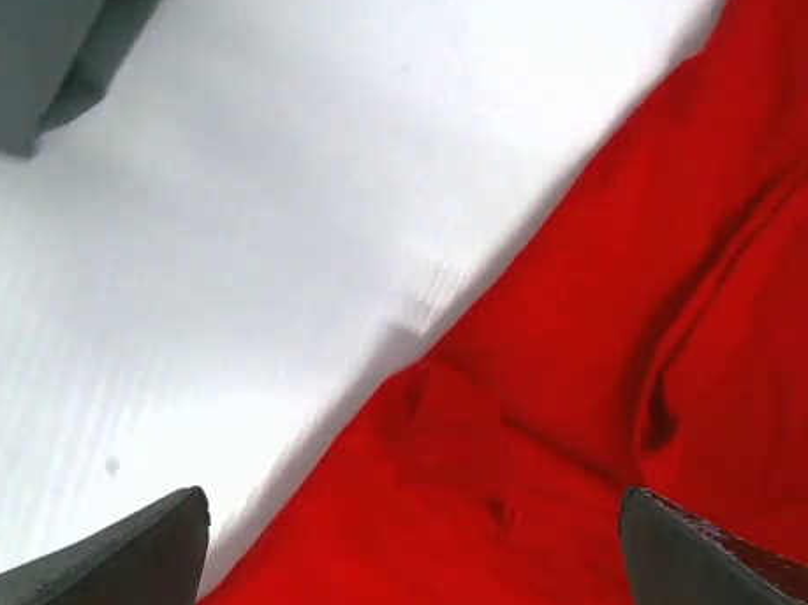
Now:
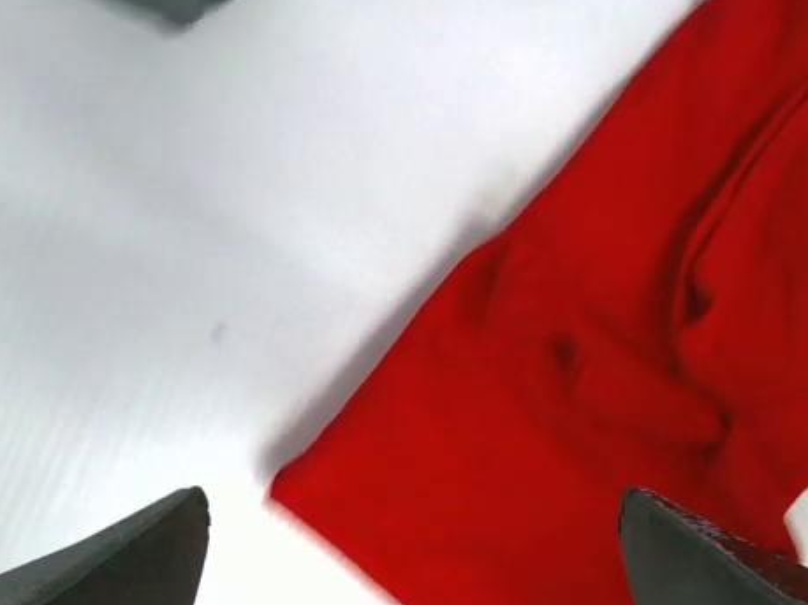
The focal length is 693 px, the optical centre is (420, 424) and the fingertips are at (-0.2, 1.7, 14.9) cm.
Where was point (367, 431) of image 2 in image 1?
[283, 568]
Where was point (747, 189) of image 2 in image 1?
[730, 283]
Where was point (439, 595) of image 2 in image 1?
out of view
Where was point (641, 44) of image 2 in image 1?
[598, 125]
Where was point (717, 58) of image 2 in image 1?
[691, 137]
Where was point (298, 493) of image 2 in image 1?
out of view
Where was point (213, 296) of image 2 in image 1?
[102, 429]
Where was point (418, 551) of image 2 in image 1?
out of view
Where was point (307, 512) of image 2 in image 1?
out of view
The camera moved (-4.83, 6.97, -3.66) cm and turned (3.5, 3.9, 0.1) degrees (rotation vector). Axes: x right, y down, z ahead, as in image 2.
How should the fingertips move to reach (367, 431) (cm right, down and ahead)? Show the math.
In image 1: (283, 568)
Lens distortion: small
Without the rotation = (283, 568) rotated by (-3.5, -3.9, -0.1) degrees = (231, 616)
Disparity in y = 616 - 431 = 185 px
Pixels from centre = 616 - 424 = 192 px
Depth = (focal length * move down - pixels from centre * move ahead) / disparity = (693 * 6.97 - 192 * (-3.66)) / 185 = (4830.21 - (-702.72)) / 185 = 5532.93 / 185 = 29.9 cm
Right of the camera = (x - centre x) * depth / focal length = (367 - 420) * 29.9 / 693 = -2.3 cm
Down from the camera = (y - centre y) * depth / focal length = (431 - 424) * 29.9 / 693 = 0.3 cm
From the fingertips = (right, down, depth) - fingertips = (-2.3, 0.3, 29.9) - (-0.2, 1.7, 14.9) = (-2.1, -1.4, 15.0) cm
Is that point where the fingertips would close? no
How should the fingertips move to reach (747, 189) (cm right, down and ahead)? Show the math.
In image 1: (730, 283)
Lens distortion: small
Without the rotation = (730, 283) rotated by (-3.5, -3.9, -0.1) degrees = (672, 329)
Disparity in y = 329 - 189 = 140 px
Pixels from centre = 329 - 424 = -95 px
Depth = (focal length * move down - pixels from centre * move ahead) / disparity = (693 * 6.97 - (-95) * (-3.66)) / 140 = (4830.21 - 347.7) / 140 = 4482.51 / 140 = 32.0 cm
Right of the camera: about 15.3 cm
Down from the camera: about -11.0 cm
From the fingertips = (right, down, depth) - fingertips = (15.3, -11.0, 32.0) - (-0.2, 1.7, 14.9) = (15.5, -12.7, 17.1) cm
Is that point where the fingertips would close? no
